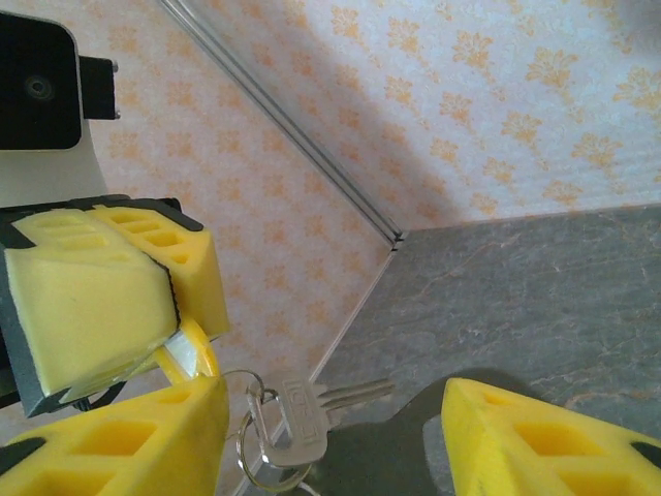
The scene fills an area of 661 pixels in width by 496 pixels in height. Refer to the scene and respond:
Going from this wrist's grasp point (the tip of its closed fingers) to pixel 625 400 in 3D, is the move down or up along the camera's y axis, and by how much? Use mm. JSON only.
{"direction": "down", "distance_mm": 114}

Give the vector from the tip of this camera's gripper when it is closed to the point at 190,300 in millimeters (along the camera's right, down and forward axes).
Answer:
(-34, -22, 1)

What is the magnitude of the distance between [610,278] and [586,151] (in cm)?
16.2

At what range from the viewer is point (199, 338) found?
94 millimetres

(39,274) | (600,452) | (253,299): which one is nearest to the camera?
(600,452)

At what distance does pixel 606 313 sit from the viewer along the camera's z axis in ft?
1.487

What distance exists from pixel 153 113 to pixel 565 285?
71.9 centimetres

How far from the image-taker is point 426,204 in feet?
2.667

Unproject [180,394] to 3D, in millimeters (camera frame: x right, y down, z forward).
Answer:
(-31, 30, 82)

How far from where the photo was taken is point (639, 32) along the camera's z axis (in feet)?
1.250

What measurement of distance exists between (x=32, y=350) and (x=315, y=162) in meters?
0.808

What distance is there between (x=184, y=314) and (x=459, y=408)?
2.52 inches

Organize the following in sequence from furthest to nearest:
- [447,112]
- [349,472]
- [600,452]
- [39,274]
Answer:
[447,112] → [349,472] → [39,274] → [600,452]

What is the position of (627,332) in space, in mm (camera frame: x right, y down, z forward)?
(310, 93, 423)

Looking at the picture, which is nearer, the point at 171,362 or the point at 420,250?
the point at 171,362

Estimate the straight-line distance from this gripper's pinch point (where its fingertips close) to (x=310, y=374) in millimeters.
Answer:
802

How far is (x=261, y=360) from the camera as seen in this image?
81.6 cm

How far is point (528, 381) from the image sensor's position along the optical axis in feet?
1.522

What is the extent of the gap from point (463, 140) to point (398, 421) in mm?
426

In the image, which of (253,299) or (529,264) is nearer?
(529,264)

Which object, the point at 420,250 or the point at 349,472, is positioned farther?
the point at 420,250

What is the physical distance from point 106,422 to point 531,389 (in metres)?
0.485

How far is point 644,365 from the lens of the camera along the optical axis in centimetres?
39.1

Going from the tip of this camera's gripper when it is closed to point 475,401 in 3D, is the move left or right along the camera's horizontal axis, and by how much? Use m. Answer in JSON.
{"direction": "right", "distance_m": 0.027}

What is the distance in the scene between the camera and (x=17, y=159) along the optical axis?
142mm

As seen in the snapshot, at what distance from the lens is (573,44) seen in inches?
16.60

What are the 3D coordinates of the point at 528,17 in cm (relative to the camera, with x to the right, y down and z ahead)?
(20.7, -24.3, 42.6)
